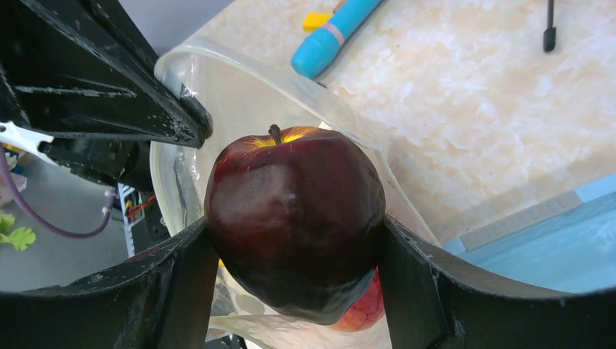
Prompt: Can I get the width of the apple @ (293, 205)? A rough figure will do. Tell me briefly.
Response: Looks like 0.07 metres.

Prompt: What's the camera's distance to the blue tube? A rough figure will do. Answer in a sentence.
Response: The depth is 0.40 metres.

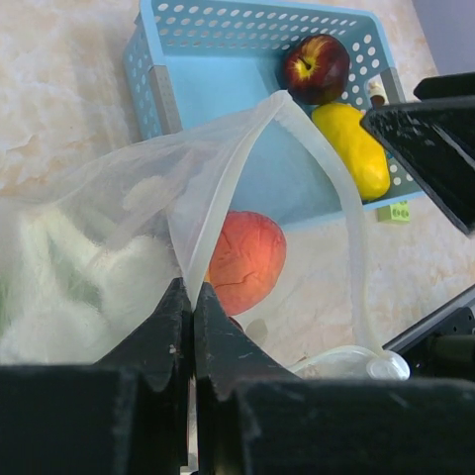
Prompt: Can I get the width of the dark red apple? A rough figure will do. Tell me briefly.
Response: Looks like 0.07 metres.

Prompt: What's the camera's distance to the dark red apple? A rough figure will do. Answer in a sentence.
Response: The depth is 0.44 metres.

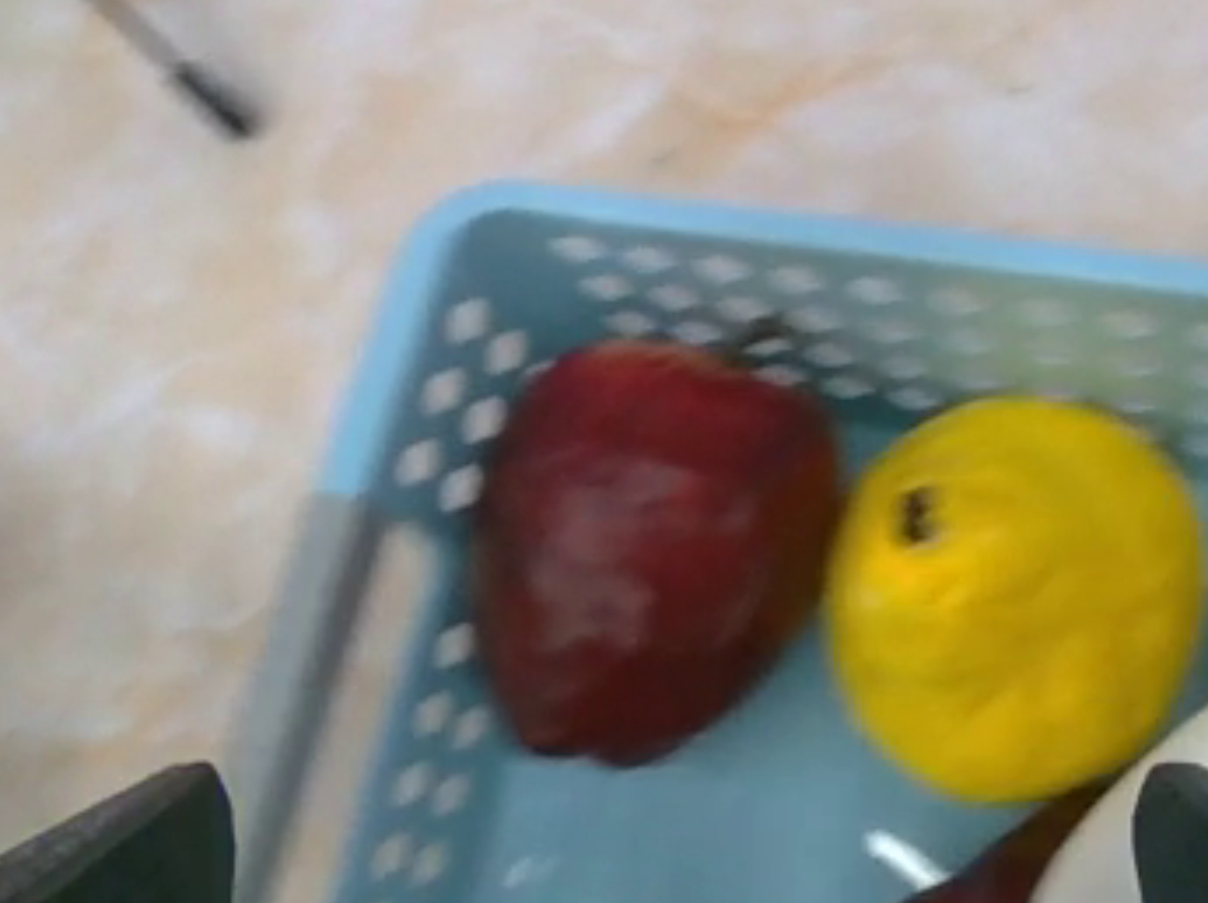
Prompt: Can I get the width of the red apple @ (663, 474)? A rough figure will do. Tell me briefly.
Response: Looks like 0.06 metres.

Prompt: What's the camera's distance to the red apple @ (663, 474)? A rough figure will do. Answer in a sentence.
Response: The depth is 0.27 metres.

